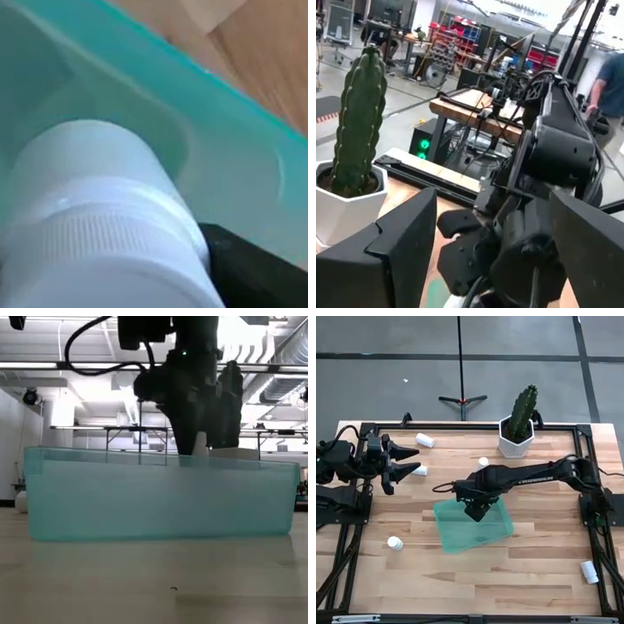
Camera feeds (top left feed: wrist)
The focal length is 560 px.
Range to the spot at (274, 235)?
Close to 0.221 m.
What is the depth value of the white pill bottle seen at (96, 267)?
Around 0.069 m.
Distance to the spot at (271, 40) exceeds distance to the spot at (89, 136) by how much?
I'd say 0.089 m.
From the camera, how far is the spot at (74, 43)?
Close to 0.181 m.
Identify the one closer to the camera: the spot at (146, 95) or the spot at (132, 223).
The spot at (132, 223) is closer.
What's the range from the camera to the spot at (265, 288)?
Its depth is about 0.080 m.
